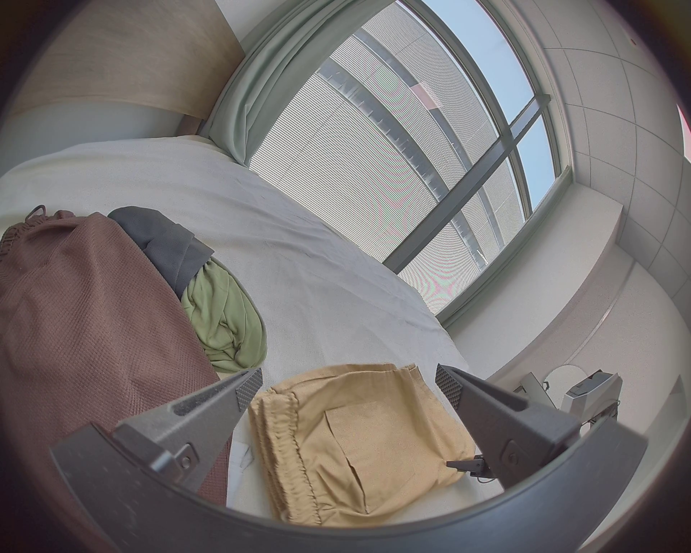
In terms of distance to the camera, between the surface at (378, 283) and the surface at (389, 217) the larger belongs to the surface at (389, 217).
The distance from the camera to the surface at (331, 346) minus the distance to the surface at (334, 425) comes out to 0.14 meters.
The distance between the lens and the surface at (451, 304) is 1.91 meters.
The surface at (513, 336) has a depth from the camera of 1.43 meters.
